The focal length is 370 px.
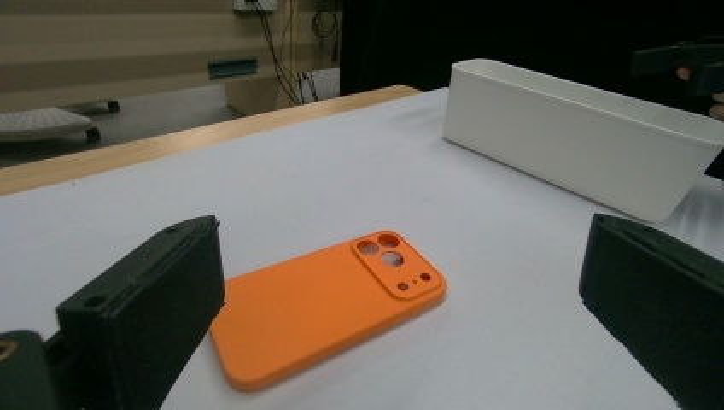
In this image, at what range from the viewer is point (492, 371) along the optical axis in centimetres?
21.2

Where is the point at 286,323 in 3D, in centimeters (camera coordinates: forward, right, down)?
(21.3, -4.3, 6.9)

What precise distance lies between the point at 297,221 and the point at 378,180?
0.11 meters

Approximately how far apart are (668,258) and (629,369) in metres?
0.21

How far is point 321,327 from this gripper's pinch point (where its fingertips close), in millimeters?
124

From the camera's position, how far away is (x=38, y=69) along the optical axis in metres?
1.07

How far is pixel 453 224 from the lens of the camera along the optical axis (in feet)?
1.09

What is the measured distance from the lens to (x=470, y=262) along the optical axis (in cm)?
29.2

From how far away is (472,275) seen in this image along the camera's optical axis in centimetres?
27.8

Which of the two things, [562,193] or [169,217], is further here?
[562,193]

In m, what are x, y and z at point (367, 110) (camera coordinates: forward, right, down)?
(0.552, 0.011, -0.140)

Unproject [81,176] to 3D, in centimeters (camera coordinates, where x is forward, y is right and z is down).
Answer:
(36.2, -27.6, -2.7)

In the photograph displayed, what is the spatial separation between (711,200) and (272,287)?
50.5cm

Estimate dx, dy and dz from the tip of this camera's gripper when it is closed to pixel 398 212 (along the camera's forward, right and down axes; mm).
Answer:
(226, 24, 1)

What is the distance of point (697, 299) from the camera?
62 mm

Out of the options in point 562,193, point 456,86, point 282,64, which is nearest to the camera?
point 562,193

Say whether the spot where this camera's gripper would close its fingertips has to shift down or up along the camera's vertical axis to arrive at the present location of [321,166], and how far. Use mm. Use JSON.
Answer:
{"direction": "up", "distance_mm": 47}

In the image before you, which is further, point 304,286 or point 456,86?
point 456,86

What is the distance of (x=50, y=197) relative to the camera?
0.30 meters

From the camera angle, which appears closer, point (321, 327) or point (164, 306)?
point (164, 306)

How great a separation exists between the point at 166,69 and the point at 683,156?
4.756ft

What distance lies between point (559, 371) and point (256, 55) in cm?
156.9

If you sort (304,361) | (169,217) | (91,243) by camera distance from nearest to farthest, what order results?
(304,361), (91,243), (169,217)

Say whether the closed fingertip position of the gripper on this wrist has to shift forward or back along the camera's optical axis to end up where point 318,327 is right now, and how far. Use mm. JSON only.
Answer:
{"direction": "forward", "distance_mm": 101}

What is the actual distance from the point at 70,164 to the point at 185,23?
1.12 metres

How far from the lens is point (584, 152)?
0.38 meters

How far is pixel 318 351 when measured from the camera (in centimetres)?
20.2
